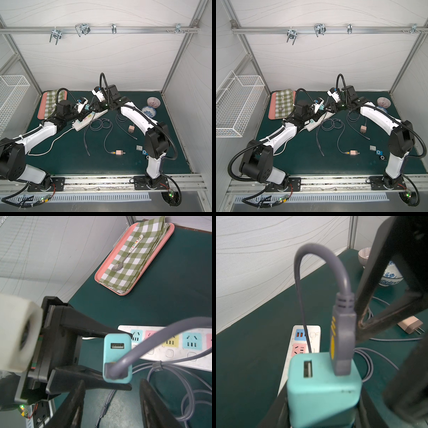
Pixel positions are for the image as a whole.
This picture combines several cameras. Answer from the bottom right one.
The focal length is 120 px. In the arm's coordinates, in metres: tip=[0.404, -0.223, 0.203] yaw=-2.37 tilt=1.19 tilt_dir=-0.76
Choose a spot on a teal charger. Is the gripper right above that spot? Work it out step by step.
Teal charger: at (322, 390)
Going straight down, the gripper lands at: (316, 385)
Gap right in the picture ≈ 0.007 m
Gap up in the picture ≈ -0.012 m
Picture right, in the arm's axes = (cos(yaw), sin(yaw)) = (cos(-2.37), sin(-2.37)) = (-0.717, -0.697)
Picture up, in the arm's axes = (-sin(yaw), cos(yaw)) = (0.697, -0.717)
Move = gap right * picture right + gap up * picture up = 0.007 * (-0.717, -0.697) + (-0.012) * (0.697, -0.717) = (-0.013, 0.004) m
Goal = tip + move = (0.404, -0.223) + (-0.013, 0.004) = (0.391, -0.219) m
Length of the move = sqrt((-0.013)^2 + 0.004^2) = 0.014 m
Lined up (within 0.02 m)? 0.014 < 0.02, so yes
